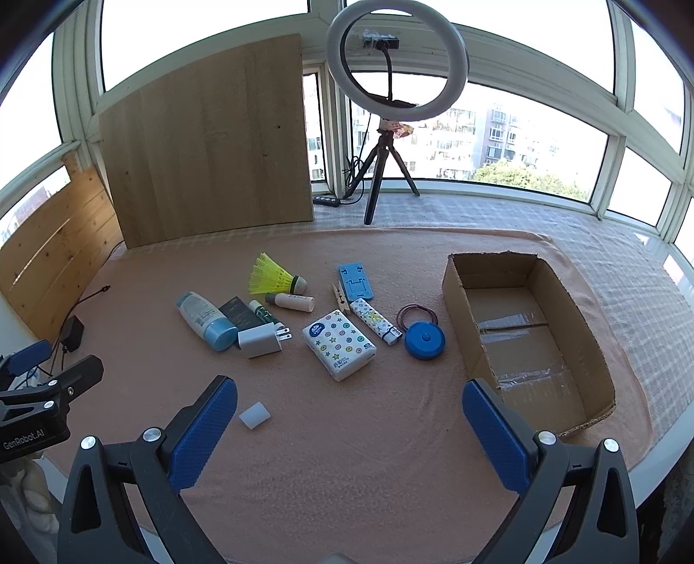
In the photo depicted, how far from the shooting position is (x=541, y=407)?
0.239m

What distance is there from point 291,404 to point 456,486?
0.196m

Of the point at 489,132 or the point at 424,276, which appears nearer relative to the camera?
the point at 424,276

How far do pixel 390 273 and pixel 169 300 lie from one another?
387 mm

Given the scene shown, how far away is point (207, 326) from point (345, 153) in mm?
463

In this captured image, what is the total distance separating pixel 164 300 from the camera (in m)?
0.403

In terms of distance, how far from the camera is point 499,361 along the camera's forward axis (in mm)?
291

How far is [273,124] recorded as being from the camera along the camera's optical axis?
418mm

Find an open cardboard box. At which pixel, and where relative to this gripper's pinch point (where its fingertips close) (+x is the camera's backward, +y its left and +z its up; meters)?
[456,282], offset (-0.183, -0.132, 0.060)

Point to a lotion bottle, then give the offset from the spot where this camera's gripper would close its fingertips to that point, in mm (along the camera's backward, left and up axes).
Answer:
[206, 321], offset (-197, 192, 9)

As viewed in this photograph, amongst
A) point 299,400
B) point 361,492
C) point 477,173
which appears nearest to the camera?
point 361,492

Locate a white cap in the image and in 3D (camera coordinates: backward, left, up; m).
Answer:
(255, 415), at (-0.257, 0.100, -0.122)

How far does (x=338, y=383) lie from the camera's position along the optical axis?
0.294 m

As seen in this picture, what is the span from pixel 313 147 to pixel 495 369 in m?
0.599

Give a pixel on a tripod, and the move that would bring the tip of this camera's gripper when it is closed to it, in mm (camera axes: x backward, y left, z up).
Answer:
(386, 143), offset (-345, -77, 357)

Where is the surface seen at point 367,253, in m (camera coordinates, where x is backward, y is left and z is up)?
(-0.452, -0.032, 0.082)

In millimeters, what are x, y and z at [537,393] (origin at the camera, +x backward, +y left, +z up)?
(-252, -229, -112)

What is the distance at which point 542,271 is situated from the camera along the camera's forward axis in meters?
0.333

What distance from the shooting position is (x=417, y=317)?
1.154 ft

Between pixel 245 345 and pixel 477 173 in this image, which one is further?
pixel 477 173

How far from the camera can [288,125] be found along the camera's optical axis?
421 millimetres
